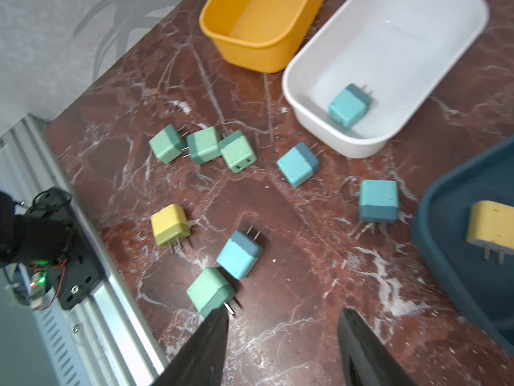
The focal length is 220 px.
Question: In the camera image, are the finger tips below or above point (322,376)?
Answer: above

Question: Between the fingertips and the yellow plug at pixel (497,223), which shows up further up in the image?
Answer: the yellow plug at pixel (497,223)

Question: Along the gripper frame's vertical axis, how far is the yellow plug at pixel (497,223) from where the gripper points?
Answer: 1.5 inches down

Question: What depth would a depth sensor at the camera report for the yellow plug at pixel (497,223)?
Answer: ~8.9 inches

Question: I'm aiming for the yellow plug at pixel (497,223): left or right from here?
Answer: right

